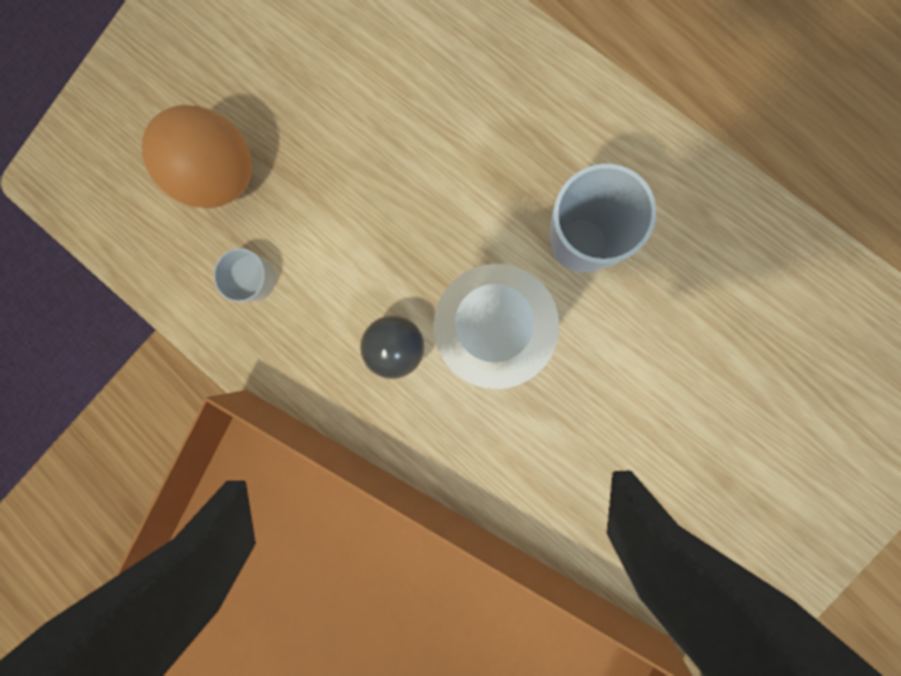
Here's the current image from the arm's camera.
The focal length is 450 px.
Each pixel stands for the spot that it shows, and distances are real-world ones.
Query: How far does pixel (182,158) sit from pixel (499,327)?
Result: 21.4cm
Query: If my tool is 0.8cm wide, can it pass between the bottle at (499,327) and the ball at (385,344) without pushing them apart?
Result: yes
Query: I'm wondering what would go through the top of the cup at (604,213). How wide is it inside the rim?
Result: 4.3cm
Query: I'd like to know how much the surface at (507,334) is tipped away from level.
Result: 0°
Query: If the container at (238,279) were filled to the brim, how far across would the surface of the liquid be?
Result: 3.3cm
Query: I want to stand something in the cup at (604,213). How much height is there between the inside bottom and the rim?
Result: 6.8cm
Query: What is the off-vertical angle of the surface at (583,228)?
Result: 89°
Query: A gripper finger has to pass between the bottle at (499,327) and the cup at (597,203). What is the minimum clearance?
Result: 2.2cm
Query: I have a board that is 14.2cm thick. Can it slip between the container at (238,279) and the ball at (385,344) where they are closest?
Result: no
